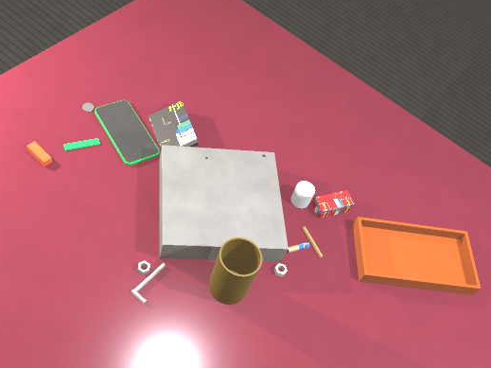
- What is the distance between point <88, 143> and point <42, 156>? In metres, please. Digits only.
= 0.09
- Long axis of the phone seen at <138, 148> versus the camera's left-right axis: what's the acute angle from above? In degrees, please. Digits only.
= 58
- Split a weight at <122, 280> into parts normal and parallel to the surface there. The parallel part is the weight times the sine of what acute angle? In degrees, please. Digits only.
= 0
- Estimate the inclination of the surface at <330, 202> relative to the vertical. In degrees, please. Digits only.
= 90
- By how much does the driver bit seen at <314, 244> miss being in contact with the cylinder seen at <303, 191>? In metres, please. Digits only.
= 0.04
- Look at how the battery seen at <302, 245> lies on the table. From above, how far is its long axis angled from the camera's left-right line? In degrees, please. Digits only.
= 23
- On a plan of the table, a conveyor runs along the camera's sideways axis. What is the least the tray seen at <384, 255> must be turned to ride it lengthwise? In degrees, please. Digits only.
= 1
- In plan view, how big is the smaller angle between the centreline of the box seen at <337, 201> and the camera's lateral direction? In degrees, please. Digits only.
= 22
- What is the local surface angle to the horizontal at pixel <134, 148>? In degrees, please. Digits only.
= 0
